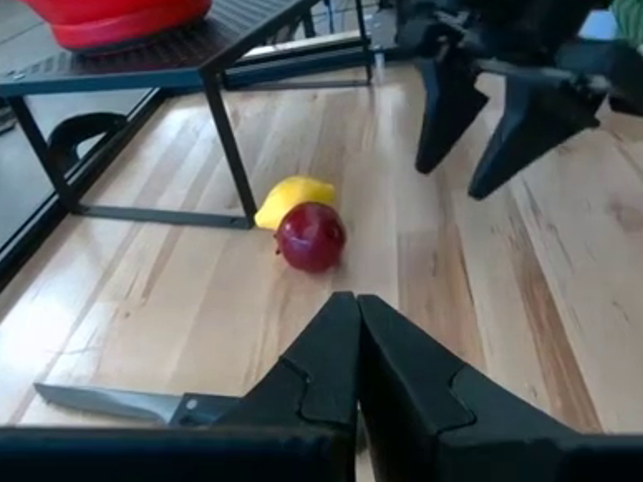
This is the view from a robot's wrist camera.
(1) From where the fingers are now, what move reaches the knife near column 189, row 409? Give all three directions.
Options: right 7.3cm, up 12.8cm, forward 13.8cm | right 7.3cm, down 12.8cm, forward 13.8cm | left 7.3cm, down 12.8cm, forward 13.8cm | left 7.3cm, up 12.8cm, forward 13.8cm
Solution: left 7.3cm, down 12.8cm, forward 13.8cm
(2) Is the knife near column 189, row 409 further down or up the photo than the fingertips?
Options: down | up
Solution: down
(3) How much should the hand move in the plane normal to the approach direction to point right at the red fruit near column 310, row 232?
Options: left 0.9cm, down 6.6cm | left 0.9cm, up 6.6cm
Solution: left 0.9cm, down 6.6cm
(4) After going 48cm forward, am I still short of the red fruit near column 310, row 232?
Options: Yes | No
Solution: No
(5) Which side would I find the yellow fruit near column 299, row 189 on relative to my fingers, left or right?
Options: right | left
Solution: left
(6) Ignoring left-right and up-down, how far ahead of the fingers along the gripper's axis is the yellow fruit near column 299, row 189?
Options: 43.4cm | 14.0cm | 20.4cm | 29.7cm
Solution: 29.7cm
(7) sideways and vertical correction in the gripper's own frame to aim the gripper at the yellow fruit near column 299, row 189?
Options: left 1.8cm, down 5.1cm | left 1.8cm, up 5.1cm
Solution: left 1.8cm, down 5.1cm
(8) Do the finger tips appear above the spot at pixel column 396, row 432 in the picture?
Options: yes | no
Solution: yes
